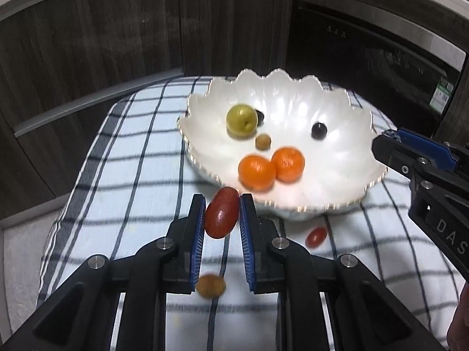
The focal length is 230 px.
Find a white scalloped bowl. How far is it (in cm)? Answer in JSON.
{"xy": [342, 122], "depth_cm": 33.8}
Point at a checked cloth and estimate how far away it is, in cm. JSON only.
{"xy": [136, 173], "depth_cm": 29.7}
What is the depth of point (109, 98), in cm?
60.1
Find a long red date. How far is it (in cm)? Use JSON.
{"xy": [221, 212], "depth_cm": 11.0}
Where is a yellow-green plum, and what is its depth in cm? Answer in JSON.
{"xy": [242, 120], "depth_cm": 32.6}
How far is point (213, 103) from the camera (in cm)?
35.5
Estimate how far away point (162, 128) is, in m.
0.37
